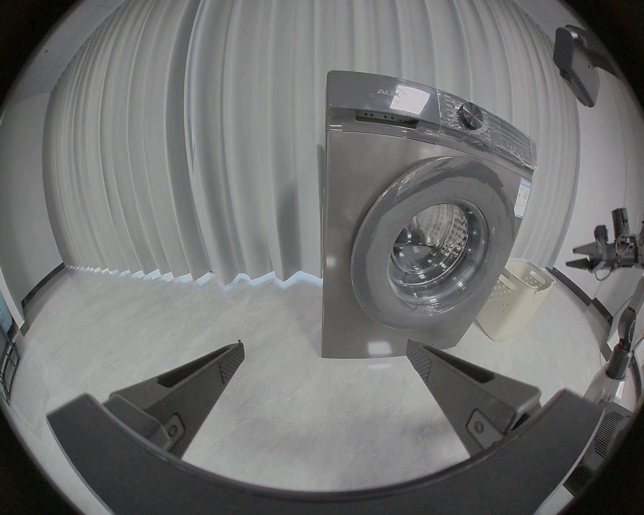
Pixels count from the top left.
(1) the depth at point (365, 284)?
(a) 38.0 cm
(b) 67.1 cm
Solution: (a)
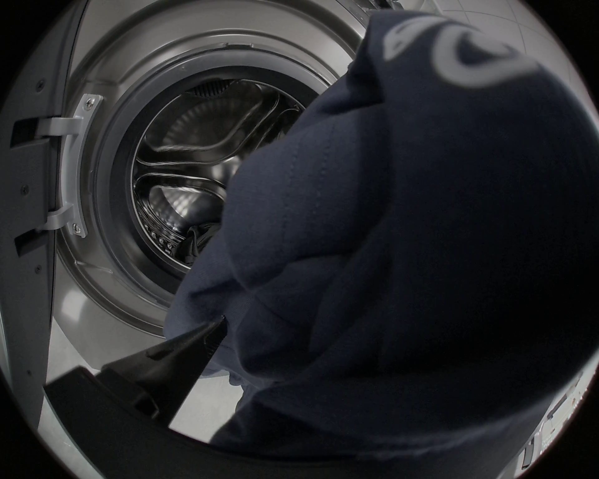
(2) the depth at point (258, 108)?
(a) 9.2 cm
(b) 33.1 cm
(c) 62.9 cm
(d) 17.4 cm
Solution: (b)
